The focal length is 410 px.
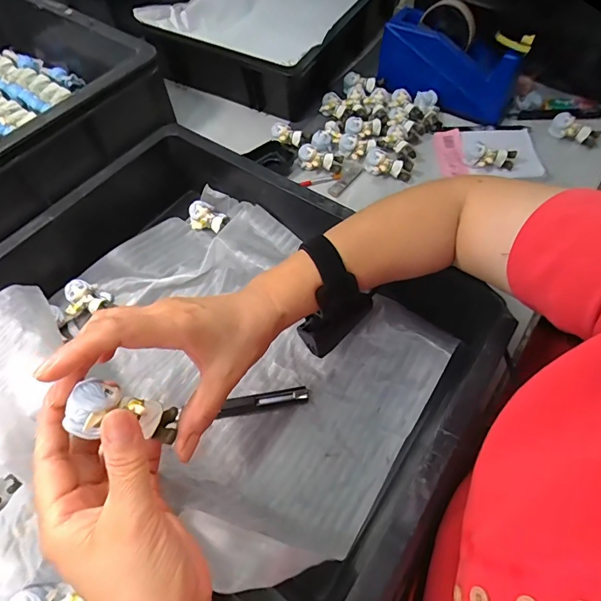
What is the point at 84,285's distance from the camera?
0.46 metres

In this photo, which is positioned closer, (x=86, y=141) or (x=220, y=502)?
(x=220, y=502)

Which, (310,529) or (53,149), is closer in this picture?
(310,529)

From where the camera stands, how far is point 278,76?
22.18 inches

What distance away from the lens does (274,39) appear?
0.76 m

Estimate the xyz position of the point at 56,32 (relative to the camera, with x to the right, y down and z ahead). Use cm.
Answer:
(-36.5, -40.1, 61.6)

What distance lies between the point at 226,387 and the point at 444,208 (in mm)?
219

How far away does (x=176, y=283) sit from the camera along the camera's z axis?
0.47 metres

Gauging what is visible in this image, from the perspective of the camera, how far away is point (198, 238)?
0.52m

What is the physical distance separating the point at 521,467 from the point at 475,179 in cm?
22.8

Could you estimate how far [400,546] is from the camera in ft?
0.88

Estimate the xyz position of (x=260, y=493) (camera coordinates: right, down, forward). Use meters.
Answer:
(-0.034, 0.166, 0.358)

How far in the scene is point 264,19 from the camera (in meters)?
0.76

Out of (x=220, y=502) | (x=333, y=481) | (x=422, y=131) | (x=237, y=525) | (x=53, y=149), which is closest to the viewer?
(x=237, y=525)

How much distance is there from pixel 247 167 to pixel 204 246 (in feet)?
0.37

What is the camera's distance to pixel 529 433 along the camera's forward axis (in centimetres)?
24.3

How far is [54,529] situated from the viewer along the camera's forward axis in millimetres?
203

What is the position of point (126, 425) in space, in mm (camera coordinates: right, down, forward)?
(-89, 64, 214)

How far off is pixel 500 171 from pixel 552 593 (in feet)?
1.53

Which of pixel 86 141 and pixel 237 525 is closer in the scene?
pixel 237 525

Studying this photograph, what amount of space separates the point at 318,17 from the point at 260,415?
699 millimetres

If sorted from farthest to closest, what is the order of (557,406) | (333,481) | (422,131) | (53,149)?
(422,131) > (53,149) > (333,481) > (557,406)

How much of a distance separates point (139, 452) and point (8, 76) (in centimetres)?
71.3
